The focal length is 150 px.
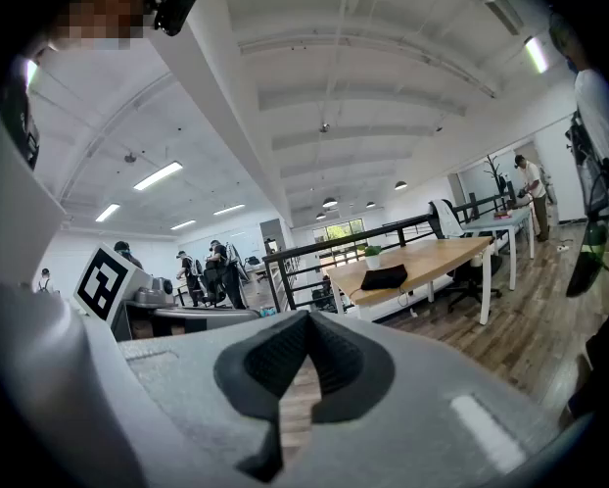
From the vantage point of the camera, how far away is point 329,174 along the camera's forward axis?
545.9cm

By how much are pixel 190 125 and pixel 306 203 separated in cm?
503.3

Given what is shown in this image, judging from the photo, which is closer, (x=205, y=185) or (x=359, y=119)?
(x=359, y=119)

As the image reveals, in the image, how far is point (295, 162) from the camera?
172.27 inches

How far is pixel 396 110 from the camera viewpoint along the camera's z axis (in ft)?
8.497

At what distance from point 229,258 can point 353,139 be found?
4.696 m

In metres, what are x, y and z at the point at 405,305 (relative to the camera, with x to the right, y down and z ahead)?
(1.185, 0.731, 1.479)

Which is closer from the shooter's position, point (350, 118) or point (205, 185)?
point (350, 118)

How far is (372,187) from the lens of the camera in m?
6.305

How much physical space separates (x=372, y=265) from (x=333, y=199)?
14.042 feet

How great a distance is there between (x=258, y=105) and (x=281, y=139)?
1.368 meters

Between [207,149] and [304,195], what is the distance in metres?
4.357

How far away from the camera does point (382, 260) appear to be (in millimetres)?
1186

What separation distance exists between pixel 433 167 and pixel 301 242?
6169 millimetres

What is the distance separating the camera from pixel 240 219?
560.3 centimetres

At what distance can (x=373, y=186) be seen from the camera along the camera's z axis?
629.6 cm

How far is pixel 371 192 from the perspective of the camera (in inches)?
250.24

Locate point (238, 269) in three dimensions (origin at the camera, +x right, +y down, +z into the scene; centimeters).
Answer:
(-147.6, 58.8, 314.2)

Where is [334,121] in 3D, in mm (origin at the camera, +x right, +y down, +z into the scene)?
(727, -2999, 2930)

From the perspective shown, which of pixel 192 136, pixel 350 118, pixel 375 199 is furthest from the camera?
pixel 375 199

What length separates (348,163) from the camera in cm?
482.8

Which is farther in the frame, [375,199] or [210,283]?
[375,199]

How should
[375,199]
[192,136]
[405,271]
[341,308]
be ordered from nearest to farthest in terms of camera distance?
[405,271], [341,308], [192,136], [375,199]
